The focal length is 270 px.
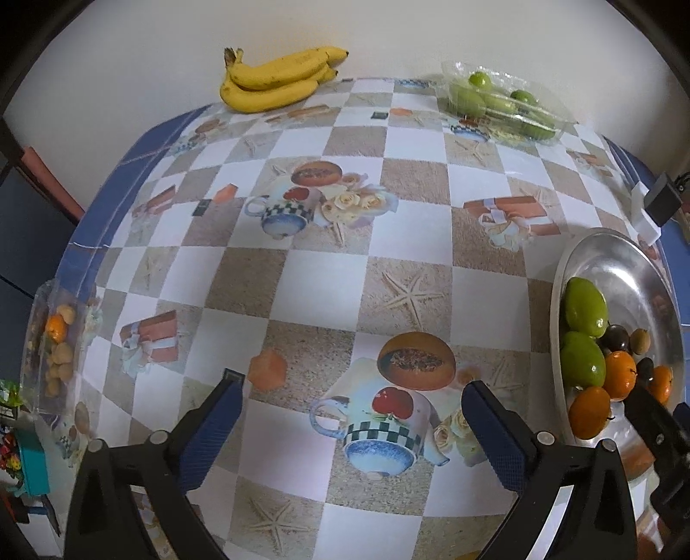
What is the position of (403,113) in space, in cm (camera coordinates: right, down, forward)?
(7.1, -24.9, 27.9)

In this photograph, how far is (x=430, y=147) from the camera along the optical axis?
246 mm

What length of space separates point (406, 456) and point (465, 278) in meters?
0.14

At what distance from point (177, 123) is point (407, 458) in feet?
2.28

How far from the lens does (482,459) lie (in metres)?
0.14

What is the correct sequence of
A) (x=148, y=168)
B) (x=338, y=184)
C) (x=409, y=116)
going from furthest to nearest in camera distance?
(x=148, y=168) → (x=409, y=116) → (x=338, y=184)

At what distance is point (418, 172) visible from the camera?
0.23m

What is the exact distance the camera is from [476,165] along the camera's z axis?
0.23 m

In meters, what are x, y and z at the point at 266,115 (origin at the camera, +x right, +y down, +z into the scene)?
(-0.129, -0.292, 0.320)

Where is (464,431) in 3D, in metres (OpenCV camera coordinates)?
(0.076, 0.085, 0.149)

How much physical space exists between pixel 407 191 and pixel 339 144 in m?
0.11

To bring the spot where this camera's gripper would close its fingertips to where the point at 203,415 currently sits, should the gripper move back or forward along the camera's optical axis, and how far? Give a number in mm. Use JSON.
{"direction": "back", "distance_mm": 54}

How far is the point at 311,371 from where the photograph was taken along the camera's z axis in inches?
6.98

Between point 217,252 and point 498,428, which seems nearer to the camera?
point 498,428

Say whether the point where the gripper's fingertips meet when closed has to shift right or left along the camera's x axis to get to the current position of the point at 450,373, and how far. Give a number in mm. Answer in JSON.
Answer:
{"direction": "right", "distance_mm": 68}

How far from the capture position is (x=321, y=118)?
291 millimetres

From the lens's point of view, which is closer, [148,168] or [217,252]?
[217,252]

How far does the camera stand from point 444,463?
143 mm

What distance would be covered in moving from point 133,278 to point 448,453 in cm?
35.4

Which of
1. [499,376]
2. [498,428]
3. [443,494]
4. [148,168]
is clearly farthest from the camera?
[148,168]

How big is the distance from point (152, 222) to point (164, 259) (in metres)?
0.09

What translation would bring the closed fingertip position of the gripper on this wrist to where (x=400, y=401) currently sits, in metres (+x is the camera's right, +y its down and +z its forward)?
(0.034, 0.029, 0.032)

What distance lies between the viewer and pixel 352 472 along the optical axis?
0.485ft

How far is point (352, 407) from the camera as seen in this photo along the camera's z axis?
16.4cm

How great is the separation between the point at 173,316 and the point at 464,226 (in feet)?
0.90

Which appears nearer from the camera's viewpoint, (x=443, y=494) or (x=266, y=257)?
(x=443, y=494)

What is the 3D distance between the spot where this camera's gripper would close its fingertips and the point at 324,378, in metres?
0.05
